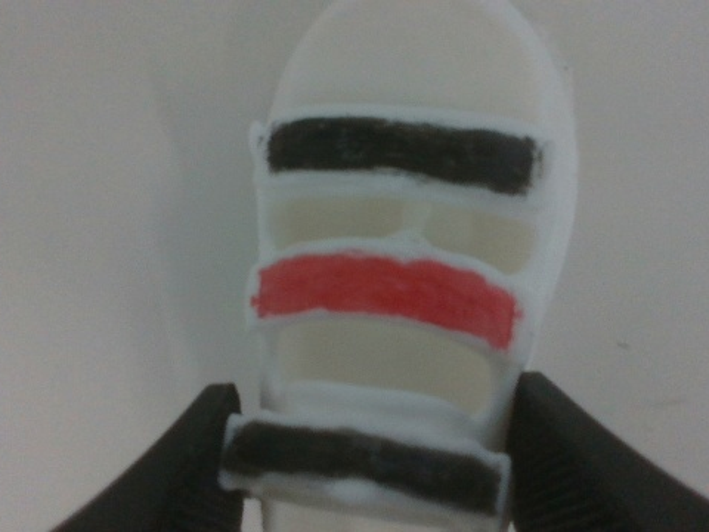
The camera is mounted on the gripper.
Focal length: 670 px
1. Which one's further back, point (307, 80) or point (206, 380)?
point (206, 380)
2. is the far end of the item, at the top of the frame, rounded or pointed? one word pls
Rounded
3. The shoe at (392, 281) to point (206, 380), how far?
74 millimetres
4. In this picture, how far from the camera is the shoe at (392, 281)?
100 millimetres
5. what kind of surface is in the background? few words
Plain, pale whitish-grey surface
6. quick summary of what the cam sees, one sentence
A white strappy sandal-like item with two black stripes and a red one lies on a pale surface, with dark gripper fingers on either side of its lower end.
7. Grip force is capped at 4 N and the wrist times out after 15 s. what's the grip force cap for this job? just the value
4 N
